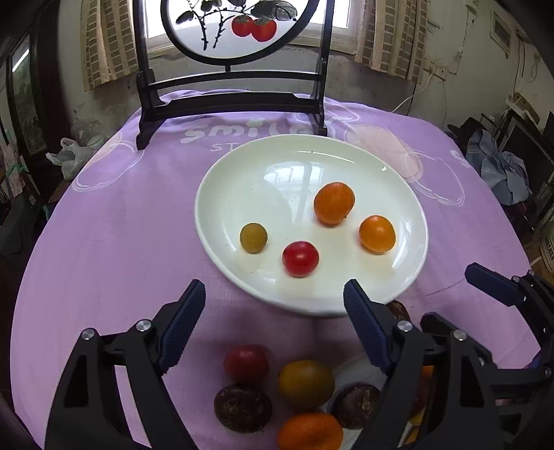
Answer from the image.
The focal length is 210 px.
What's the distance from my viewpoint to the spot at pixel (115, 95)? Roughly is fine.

29 inches

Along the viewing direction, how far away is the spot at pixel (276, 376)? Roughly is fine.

5 inches

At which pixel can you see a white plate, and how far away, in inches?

(221, 193), 9 inches

